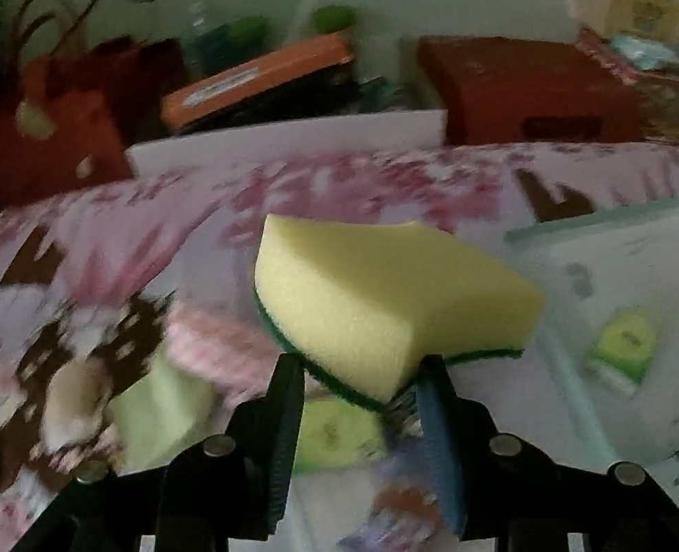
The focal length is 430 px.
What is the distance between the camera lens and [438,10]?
64.1 centimetres

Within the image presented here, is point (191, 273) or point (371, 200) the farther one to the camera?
point (371, 200)

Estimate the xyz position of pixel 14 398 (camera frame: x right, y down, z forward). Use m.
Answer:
(-0.291, 0.112, 0.286)

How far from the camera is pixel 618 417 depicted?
0.25 m

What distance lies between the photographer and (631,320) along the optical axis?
0.909 feet

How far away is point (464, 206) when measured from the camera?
0.41 m

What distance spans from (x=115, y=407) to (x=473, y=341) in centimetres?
27.9

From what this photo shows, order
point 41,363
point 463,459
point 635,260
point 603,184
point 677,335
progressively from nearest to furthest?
1. point 463,459
2. point 677,335
3. point 41,363
4. point 635,260
5. point 603,184

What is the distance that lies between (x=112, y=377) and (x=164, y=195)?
236 millimetres

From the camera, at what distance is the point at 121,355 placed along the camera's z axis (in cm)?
32.0

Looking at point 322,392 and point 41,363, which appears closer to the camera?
point 322,392

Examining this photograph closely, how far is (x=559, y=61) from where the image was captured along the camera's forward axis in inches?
23.45

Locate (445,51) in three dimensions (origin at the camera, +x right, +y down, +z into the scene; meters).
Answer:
(0.170, -0.363, 0.605)

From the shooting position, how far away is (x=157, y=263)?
38.9 centimetres

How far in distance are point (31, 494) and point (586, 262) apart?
52.3 centimetres

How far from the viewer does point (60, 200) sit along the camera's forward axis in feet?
1.56

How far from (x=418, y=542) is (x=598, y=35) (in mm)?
841
